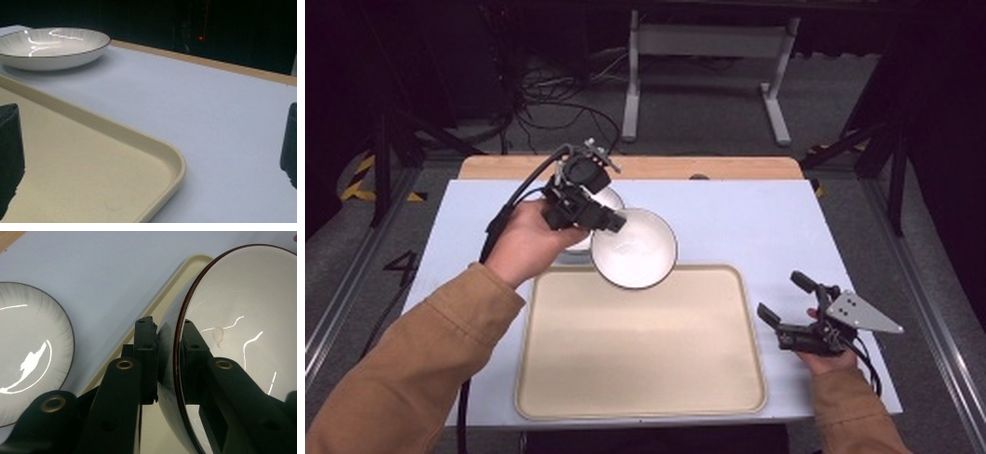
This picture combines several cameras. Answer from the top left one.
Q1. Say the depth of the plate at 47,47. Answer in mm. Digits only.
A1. 488

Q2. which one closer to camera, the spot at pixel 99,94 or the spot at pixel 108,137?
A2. spot at pixel 108,137

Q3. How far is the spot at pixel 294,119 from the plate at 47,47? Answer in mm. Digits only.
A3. 462

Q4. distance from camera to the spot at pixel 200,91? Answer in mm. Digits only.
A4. 361

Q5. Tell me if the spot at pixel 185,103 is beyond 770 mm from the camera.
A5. Nope

